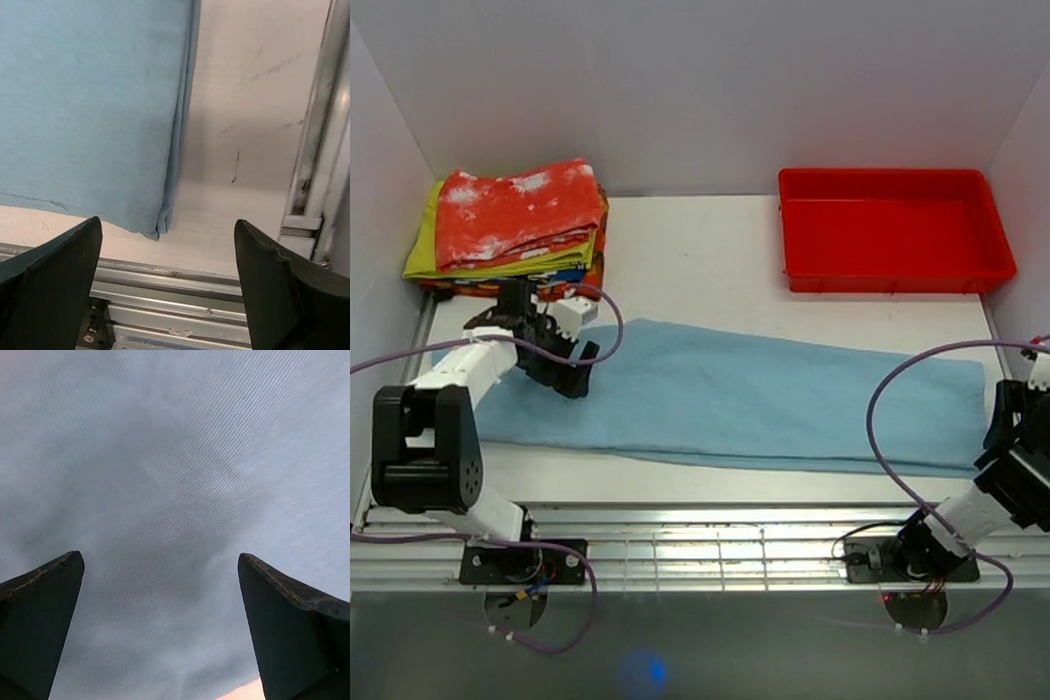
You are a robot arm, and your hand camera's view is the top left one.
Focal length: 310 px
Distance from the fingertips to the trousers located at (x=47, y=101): 94 millimeters.
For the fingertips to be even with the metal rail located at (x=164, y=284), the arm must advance 15 millimeters.
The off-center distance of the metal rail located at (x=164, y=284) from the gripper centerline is 6 millimeters left.
